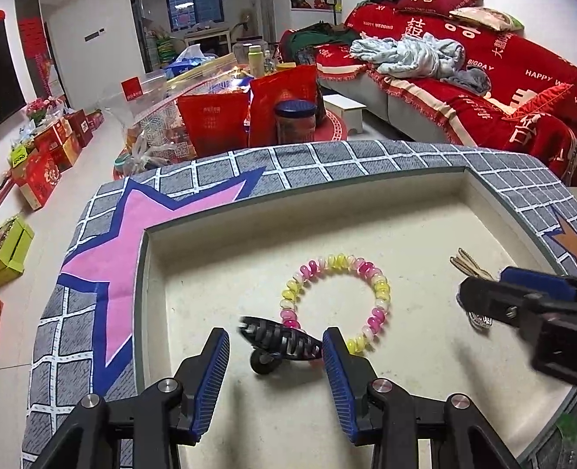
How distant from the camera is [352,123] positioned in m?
1.517

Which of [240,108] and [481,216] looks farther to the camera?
[240,108]

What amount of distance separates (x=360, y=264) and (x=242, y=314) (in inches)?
3.17

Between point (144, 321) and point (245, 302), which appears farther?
point (245, 302)

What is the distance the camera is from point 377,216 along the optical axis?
20.7 cm

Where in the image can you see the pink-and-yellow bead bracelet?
(380, 290)

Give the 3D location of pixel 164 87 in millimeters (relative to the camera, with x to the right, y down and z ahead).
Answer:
(-338, -426, 618)

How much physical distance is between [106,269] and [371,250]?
0.210 m

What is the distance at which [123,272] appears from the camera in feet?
0.593

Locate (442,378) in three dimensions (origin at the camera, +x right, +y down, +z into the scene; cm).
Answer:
(8.9, 7.8, 11.7)

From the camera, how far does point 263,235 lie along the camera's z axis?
0.188 metres

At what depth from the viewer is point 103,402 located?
5.3cm

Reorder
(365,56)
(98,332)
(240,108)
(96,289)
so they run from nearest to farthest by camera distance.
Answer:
(98,332)
(96,289)
(240,108)
(365,56)

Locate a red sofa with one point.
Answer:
(511, 85)

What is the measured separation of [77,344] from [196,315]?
0.098m

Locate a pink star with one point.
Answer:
(134,246)

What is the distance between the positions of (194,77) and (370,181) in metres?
0.813

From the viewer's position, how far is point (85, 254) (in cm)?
19.3

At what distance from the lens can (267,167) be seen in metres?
0.272

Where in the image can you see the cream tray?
[229, 272]

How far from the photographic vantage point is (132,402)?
5.9cm
